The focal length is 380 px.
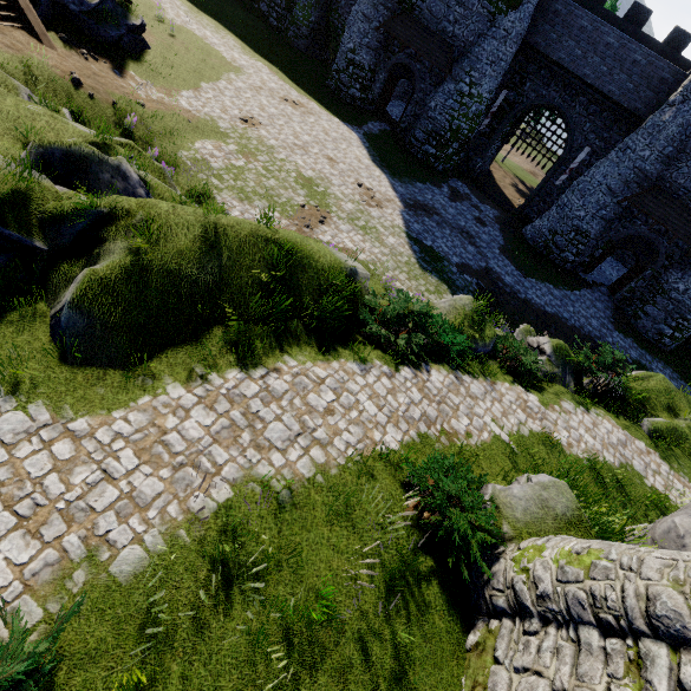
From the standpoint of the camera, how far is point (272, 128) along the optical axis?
20791mm

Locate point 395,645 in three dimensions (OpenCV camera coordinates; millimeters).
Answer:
(738, 4436, 5623)

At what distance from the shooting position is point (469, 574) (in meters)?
6.96

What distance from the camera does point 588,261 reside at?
25.5m

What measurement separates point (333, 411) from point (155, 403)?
3.26 metres

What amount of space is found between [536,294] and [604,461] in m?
12.7

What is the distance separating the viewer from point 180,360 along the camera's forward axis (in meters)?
7.26

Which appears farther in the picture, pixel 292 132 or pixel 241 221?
pixel 292 132

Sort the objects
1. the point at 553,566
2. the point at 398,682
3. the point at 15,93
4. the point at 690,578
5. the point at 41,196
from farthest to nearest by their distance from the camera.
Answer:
the point at 15,93
the point at 41,196
the point at 553,566
the point at 398,682
the point at 690,578

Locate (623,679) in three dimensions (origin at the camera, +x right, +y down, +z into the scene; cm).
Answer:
(323, 388, 439)

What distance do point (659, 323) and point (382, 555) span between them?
26785mm

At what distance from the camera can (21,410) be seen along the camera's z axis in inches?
229

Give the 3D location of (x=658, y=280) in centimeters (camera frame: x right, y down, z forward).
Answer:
(1997, -416, 2383)

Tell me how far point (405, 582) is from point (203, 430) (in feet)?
13.8

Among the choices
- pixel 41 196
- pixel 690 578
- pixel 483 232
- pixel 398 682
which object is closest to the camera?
pixel 690 578

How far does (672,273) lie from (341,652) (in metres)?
28.4

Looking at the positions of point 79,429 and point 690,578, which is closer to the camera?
point 690,578

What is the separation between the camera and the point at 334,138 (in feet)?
76.2

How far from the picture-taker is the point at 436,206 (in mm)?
23705

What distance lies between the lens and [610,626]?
482cm

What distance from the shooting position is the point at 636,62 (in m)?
21.9

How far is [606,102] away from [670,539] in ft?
90.4

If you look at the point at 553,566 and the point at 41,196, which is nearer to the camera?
the point at 553,566
